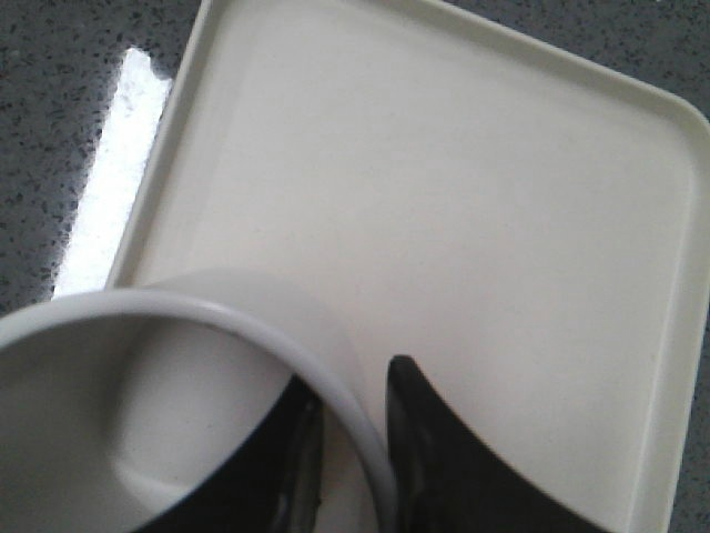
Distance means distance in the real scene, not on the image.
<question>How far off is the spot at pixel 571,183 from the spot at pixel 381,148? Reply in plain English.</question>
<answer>A straight line from the spot at pixel 381,148 to the spot at pixel 571,183 would be 83 mm long.</answer>
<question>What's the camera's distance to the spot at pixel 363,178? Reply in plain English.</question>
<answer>Measured from the camera, the spot at pixel 363,178 is 210 mm away.</answer>
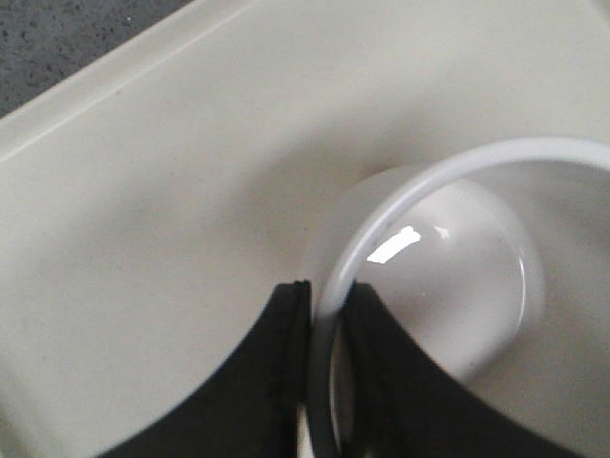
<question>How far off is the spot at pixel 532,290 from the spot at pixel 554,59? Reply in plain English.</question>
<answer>A straight line from the spot at pixel 554,59 to the spot at pixel 532,290 would be 114 mm long.</answer>
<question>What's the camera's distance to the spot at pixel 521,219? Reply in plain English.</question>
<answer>Measured from the camera, the spot at pixel 521,219 is 174 mm away.</answer>
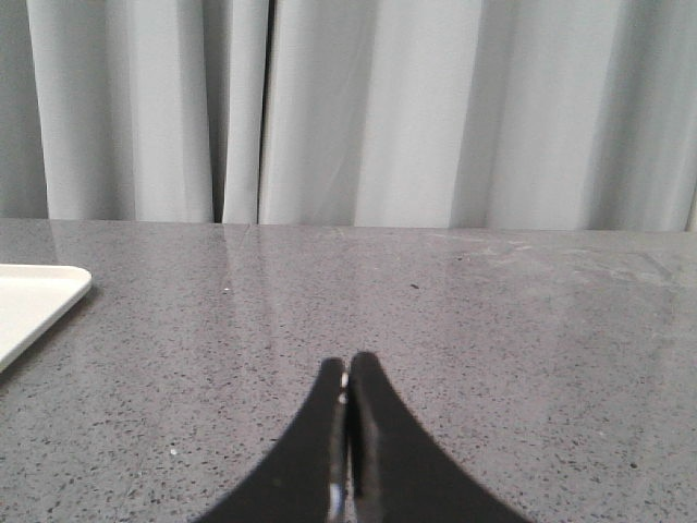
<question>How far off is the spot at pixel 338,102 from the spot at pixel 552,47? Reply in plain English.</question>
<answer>A straight line from the spot at pixel 552,47 to the spot at pixel 338,102 would be 261 mm long.</answer>
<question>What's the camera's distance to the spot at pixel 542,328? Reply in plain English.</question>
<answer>Measured from the camera, the spot at pixel 542,328 is 411 mm away.</answer>
